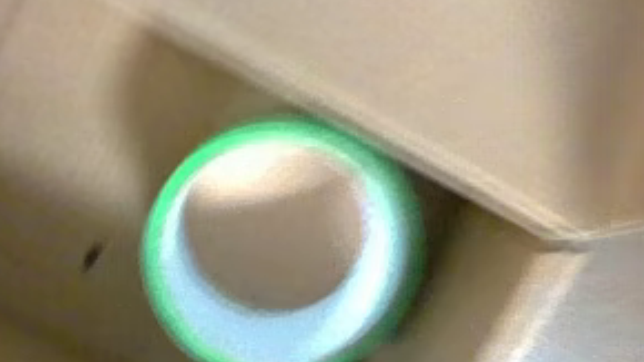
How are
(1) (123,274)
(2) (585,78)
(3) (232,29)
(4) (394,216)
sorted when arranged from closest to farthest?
(3) (232,29)
(2) (585,78)
(4) (394,216)
(1) (123,274)

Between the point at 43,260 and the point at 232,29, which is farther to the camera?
the point at 43,260

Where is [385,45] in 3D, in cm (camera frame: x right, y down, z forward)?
(1.9, -4.1, 21.5)

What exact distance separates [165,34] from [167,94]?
0.02 meters

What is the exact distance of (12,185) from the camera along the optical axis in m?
0.29

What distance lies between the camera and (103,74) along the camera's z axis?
29.0 cm

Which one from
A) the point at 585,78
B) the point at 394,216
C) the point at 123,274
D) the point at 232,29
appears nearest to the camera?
the point at 232,29

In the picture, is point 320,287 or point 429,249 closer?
point 429,249

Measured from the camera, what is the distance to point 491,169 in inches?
8.46

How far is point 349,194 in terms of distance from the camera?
0.31m

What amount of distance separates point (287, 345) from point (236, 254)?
0.04 meters

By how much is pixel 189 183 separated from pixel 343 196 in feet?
0.22

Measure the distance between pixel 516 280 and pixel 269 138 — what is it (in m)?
0.12

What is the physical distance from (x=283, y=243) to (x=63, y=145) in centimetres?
9.7

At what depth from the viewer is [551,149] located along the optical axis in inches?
8.88

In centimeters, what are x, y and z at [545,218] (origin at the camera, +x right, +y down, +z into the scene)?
(6.7, 1.1, 21.3)

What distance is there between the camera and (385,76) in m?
0.21

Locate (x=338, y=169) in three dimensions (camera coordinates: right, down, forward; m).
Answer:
(0.008, -0.005, 0.303)

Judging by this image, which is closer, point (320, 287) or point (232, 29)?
point (232, 29)

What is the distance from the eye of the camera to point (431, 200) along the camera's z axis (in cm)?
28.9

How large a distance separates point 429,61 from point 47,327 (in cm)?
19.3

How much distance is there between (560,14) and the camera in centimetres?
24.4

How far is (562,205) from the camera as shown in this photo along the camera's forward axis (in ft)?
0.72
